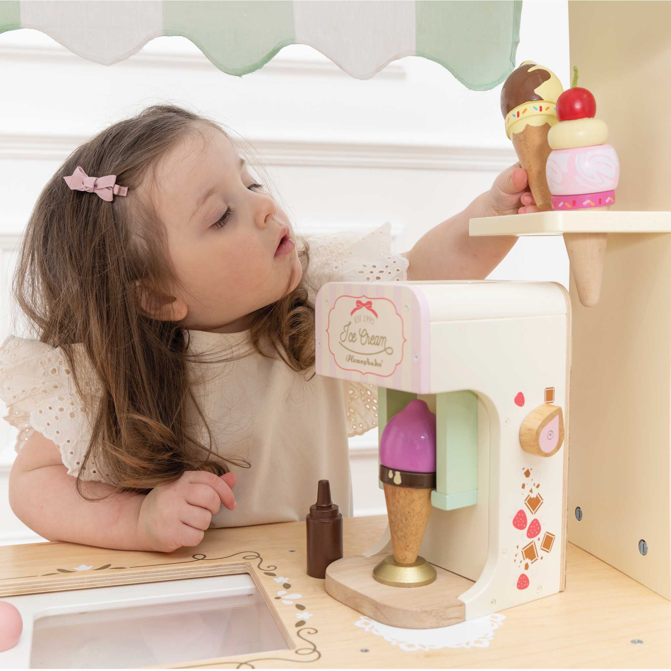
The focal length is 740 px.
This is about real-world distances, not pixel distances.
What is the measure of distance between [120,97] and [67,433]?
35.5 inches

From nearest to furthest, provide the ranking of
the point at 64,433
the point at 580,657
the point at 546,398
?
the point at 580,657 → the point at 546,398 → the point at 64,433

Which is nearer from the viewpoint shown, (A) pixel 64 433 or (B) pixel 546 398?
(B) pixel 546 398

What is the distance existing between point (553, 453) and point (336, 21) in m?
0.40

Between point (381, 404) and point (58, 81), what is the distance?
1.11 metres

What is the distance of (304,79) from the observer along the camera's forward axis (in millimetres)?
1497

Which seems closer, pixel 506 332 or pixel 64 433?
pixel 506 332

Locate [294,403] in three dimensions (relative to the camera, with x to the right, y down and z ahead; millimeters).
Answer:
(-53, 87, 950)

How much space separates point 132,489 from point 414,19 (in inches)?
21.2

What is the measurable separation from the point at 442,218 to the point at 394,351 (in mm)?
1137

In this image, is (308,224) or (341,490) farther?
(308,224)

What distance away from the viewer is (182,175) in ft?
2.48

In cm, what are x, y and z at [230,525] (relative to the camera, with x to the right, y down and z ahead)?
(-12, 22, 85)

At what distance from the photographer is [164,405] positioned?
2.68 feet

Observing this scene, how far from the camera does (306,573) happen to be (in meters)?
0.63

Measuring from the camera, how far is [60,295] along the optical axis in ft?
2.67

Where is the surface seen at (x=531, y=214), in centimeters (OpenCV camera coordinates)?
(14, -9, 55)

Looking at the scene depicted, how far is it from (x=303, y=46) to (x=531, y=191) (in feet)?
3.36

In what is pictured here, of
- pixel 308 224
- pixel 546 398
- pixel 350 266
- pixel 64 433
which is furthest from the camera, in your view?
pixel 308 224

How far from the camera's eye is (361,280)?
0.94m

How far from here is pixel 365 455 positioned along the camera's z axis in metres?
1.63

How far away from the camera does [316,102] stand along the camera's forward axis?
1509mm

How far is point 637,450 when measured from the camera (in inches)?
23.7
